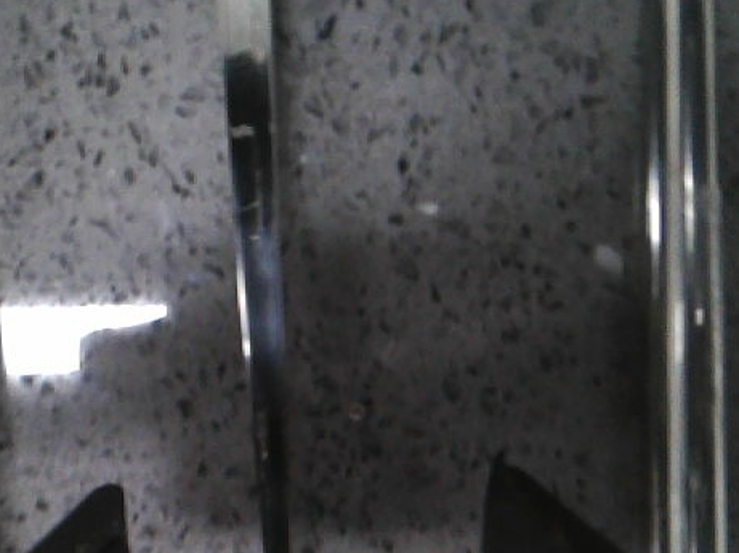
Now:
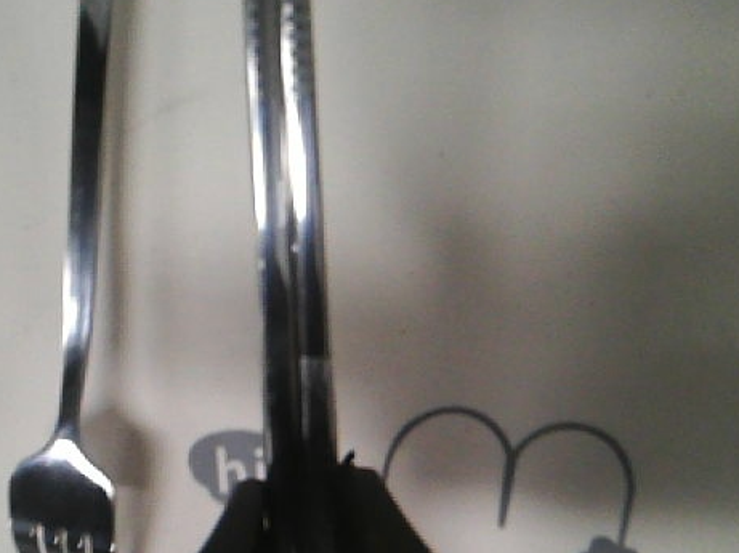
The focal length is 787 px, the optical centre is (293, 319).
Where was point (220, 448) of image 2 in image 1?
out of view
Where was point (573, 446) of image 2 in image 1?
out of view
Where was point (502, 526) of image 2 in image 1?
out of view
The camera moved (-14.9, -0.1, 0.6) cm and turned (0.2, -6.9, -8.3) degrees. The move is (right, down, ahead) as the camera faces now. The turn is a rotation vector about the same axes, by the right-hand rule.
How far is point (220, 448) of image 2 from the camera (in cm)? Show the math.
In image 1: out of view, so can't triangulate
Depth by eye ≈ 17.0 cm
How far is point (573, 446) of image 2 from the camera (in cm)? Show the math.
In image 1: out of view, so can't triangulate
Depth by eye ≈ 15.3 cm
